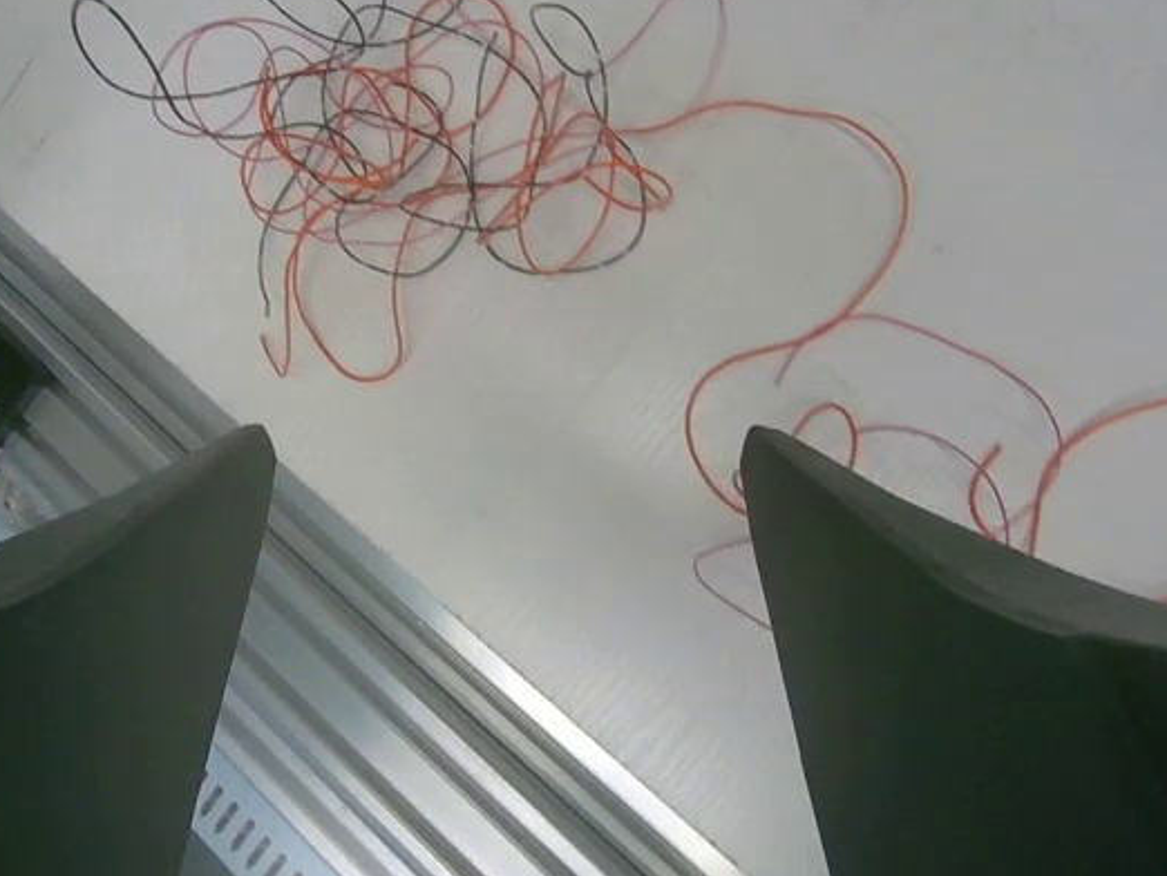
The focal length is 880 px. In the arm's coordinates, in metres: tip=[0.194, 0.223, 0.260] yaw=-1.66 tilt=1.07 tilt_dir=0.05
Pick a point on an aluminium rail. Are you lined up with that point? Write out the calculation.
Aluminium rail: at (463, 682)
Where the gripper would land if lowered straight down: (644, 485)
Error right in the picture ≈ -0.084 m
Error up in the picture ≈ -0.090 m
Picture right, in the arm's axes = (cos(yaw), sin(yaw)) = (cos(-1.66), sin(-1.66)) = (-0.089, -0.996)
Picture up, in the arm's axes = (-sin(yaw), cos(yaw)) = (0.996, -0.089)
Move = error right × picture right + error up × picture up = -0.084 × (-0.089, -0.996) + (-0.090) × (0.996, -0.089) = (-0.082, 0.092) m
Target = tip + move = (0.194, 0.223) + (-0.082, 0.092) = (0.112, 0.315) m
Length of the move = √((-0.082)² + 0.092²) = 0.123 m
Lined up (within 0.02 m)? 0.123 ≥ 0.02, so no
